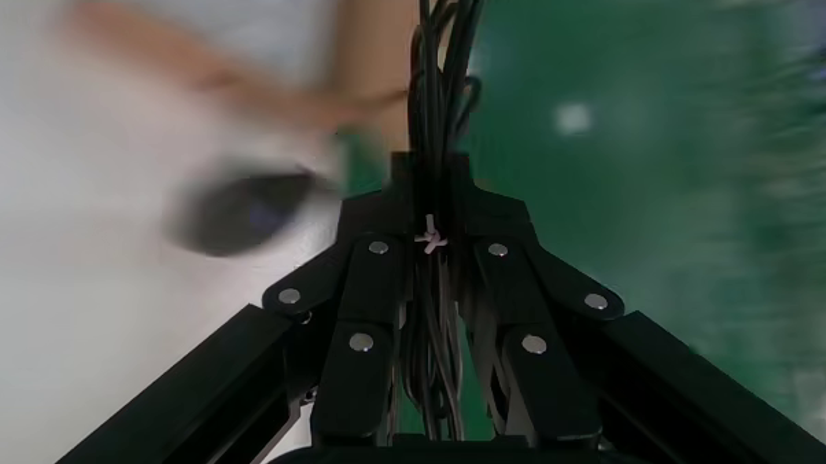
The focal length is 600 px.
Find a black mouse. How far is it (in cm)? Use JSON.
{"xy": [236, 212], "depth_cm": 38.8}
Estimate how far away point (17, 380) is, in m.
0.299
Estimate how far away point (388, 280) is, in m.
0.104
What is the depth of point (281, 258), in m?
0.403
